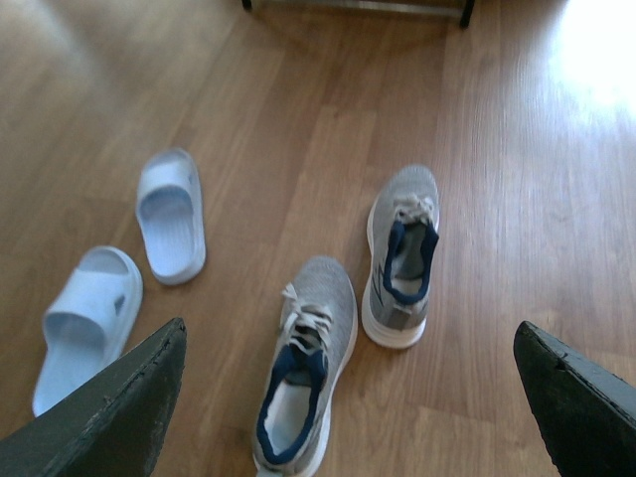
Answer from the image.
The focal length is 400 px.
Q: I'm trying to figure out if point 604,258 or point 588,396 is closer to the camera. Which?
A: point 588,396
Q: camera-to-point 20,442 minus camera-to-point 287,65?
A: approx. -0.755 m
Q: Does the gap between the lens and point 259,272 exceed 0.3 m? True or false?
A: true
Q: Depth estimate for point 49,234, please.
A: approx. 0.642 m
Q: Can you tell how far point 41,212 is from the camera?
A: approx. 0.666 m
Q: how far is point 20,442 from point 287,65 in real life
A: approx. 0.856 m
